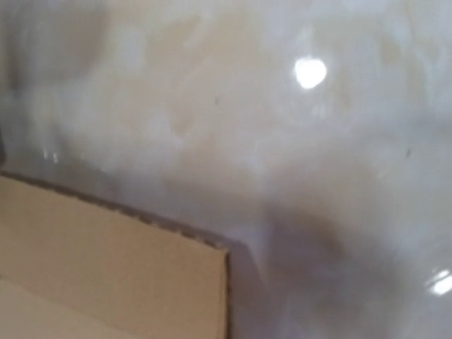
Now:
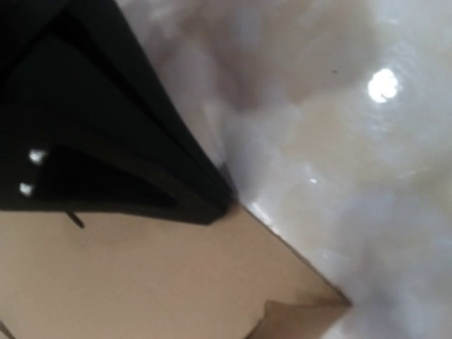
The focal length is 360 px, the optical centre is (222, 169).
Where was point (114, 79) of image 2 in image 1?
out of view
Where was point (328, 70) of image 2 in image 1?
[207, 99]
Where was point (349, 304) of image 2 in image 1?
[236, 330]
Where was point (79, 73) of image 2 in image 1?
out of view
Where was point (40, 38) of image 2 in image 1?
out of view
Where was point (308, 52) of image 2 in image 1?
[189, 80]
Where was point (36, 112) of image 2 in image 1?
out of view
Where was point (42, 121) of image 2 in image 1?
out of view
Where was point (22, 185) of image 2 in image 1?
out of view
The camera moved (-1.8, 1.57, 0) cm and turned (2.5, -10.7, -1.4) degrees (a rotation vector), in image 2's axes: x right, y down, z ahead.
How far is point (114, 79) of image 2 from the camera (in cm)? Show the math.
Same point in image 1: out of view, so can't triangulate
Estimated depth ≈ 9.3 cm
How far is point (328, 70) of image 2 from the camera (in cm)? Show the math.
Same point in image 1: (207, 99)
Lens distortion: small
Corrected for the turn = (207, 99) rotated by (-2.5, 10.7, 1.4) degrees = (276, 115)
Disparity in x = 276 - 328 = -52 px
Pixels from centre = 276 - 222 = 54 px
Depth = (focal length × move right - pixels from centre × move ahead) / disparity = (360 × (-1.8) - 54 × 0) / (-52) = (-648 - 0) / (-52) = -648 / (-52) = 12.5 cm
